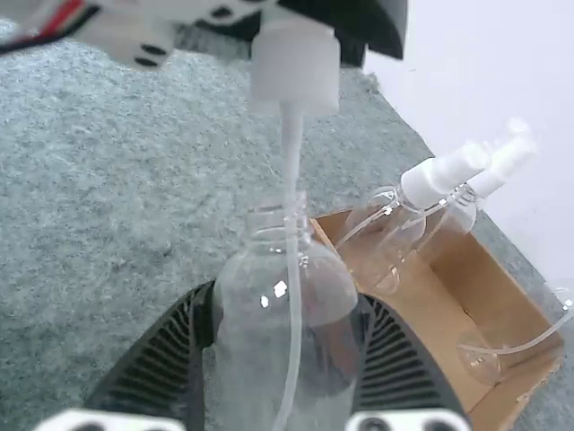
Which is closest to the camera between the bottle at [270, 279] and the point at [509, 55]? the bottle at [270, 279]
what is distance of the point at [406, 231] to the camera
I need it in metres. 0.235 metres
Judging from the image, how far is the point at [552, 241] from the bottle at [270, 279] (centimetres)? 43.4 centimetres
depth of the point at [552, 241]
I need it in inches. 17.3 inches
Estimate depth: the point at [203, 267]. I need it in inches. 10.4 inches
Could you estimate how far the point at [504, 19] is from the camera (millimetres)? 433 millimetres
